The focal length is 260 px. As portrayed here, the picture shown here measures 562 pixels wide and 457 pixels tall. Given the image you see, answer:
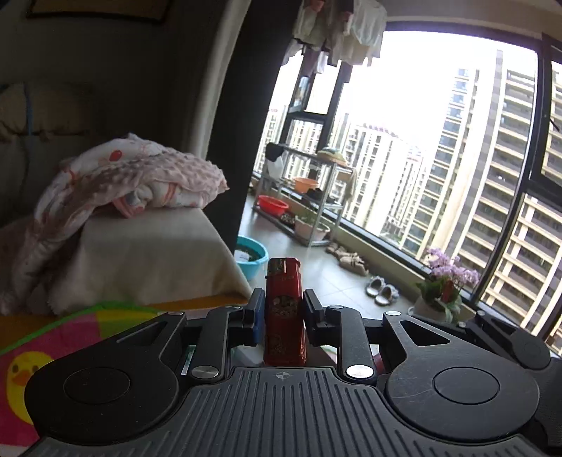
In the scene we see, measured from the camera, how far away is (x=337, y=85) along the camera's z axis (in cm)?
238.7

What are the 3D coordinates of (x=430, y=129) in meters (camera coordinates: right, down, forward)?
(1.245, -0.849, 1.813)

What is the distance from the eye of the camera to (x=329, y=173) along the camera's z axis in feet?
6.740

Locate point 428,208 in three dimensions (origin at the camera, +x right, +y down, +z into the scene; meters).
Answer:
(1.214, -0.189, 1.916)

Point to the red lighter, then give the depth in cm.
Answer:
(284, 311), 12.5 cm

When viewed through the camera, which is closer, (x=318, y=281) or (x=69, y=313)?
(x=69, y=313)

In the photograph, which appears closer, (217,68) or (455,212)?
(217,68)

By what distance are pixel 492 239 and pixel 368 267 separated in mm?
1064

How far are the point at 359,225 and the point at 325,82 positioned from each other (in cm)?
157.3

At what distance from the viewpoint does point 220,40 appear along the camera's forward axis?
56.5cm

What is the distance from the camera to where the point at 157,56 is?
832mm

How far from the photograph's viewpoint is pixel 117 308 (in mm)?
353

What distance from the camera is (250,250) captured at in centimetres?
164.8

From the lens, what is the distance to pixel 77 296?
0.298 meters

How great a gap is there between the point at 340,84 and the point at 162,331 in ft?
9.335

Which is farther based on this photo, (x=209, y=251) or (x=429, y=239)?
(x=429, y=239)

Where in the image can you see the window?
(439, 158)

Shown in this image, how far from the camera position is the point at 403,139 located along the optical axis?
2026mm

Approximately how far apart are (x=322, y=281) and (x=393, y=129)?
1.479 metres
